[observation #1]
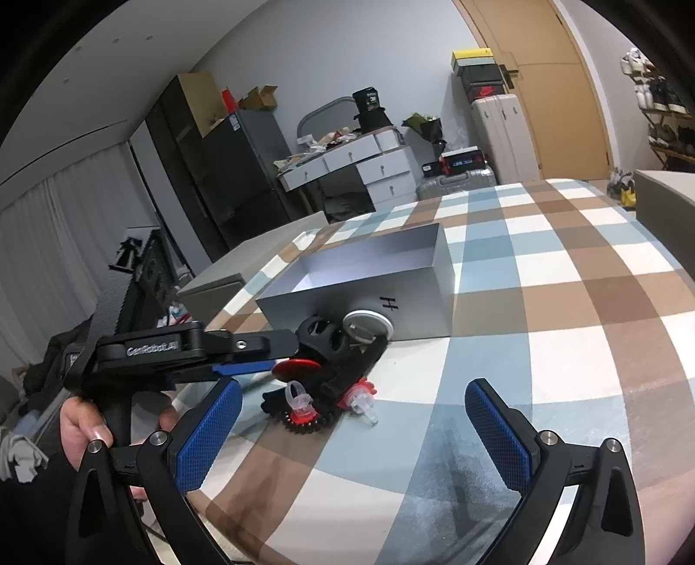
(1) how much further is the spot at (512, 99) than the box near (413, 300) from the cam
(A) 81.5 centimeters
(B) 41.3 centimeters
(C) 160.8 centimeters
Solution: (A) 81.5 centimeters
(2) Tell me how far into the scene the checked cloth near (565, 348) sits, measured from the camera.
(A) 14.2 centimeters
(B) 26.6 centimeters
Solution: (A) 14.2 centimeters
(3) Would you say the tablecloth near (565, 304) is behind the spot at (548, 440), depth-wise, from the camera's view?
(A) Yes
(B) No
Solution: (A) Yes
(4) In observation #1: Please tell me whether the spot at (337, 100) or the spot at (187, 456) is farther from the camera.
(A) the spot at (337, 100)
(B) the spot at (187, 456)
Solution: (A) the spot at (337, 100)
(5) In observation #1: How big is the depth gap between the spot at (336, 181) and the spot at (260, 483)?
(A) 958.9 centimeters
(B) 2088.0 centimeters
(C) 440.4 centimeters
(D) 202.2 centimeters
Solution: (D) 202.2 centimeters
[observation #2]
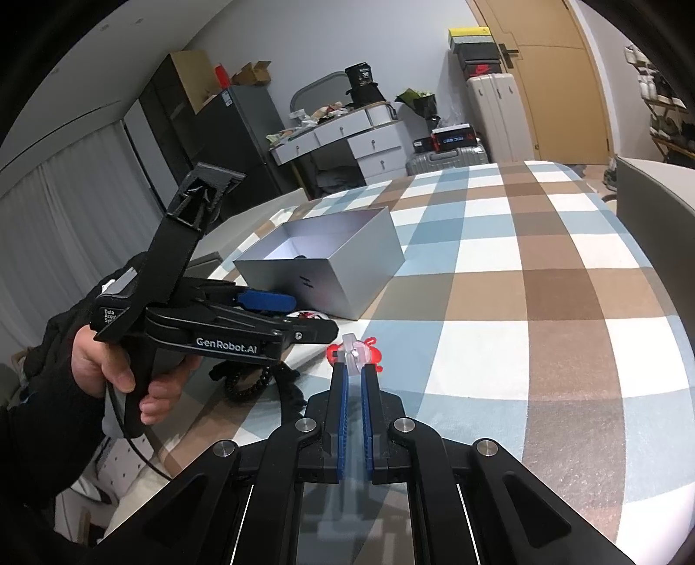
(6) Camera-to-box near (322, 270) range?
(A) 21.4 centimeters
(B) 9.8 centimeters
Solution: (A) 21.4 centimeters
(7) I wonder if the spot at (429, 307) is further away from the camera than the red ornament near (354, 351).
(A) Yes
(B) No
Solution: (A) Yes
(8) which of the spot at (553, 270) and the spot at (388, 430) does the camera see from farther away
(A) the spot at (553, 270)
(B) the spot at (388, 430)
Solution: (A) the spot at (553, 270)
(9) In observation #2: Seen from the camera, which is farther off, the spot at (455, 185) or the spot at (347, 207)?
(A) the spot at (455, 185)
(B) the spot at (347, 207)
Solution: (B) the spot at (347, 207)
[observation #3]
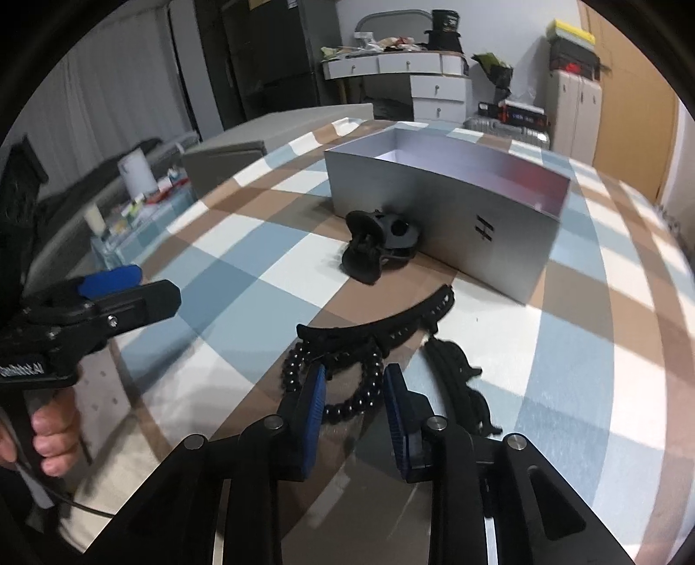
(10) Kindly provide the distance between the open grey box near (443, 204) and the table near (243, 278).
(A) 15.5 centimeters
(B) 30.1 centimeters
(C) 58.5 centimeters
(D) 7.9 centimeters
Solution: (A) 15.5 centimeters
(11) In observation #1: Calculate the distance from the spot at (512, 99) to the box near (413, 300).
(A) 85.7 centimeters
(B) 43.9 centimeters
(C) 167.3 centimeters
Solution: (C) 167.3 centimeters
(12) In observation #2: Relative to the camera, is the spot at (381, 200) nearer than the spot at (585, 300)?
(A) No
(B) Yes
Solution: (A) No
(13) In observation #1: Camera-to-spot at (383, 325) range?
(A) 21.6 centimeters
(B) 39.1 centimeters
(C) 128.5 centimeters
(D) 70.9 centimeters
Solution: (A) 21.6 centimeters
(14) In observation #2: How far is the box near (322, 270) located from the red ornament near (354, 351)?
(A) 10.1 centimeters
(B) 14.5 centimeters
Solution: (A) 10.1 centimeters
